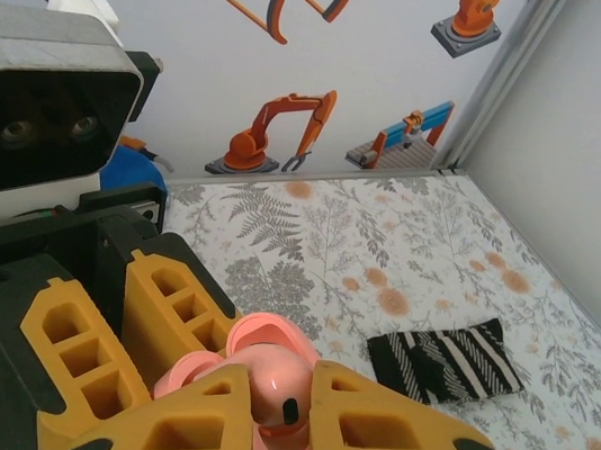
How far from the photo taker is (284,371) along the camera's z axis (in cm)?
8.6

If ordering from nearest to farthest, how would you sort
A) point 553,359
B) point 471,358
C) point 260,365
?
point 260,365
point 471,358
point 553,359

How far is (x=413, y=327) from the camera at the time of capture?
531 millimetres

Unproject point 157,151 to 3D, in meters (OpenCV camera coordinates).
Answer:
(-0.213, -0.109, 0.646)

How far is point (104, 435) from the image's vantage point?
63mm

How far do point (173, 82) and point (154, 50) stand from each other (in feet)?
0.16

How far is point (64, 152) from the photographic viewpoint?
11.9 centimetres

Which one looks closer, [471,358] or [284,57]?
[471,358]

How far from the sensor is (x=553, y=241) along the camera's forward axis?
725 mm

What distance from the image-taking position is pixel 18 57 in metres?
0.09

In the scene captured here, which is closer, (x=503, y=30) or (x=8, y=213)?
(x=8, y=213)

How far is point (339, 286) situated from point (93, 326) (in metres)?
0.44

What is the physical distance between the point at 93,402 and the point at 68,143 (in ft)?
0.23

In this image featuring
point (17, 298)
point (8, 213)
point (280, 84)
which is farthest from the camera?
point (280, 84)

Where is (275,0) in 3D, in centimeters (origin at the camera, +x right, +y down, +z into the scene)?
(-3.2, -27.7, 54.4)

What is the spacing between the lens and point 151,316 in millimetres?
137

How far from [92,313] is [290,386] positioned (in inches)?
2.66

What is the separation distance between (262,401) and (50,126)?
0.08 metres

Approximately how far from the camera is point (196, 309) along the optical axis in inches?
5.74

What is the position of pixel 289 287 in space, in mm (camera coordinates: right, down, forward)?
(-13, 75, 530)

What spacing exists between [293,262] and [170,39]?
314 mm

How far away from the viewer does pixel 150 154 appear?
647 mm

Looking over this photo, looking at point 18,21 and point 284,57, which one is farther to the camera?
point 284,57
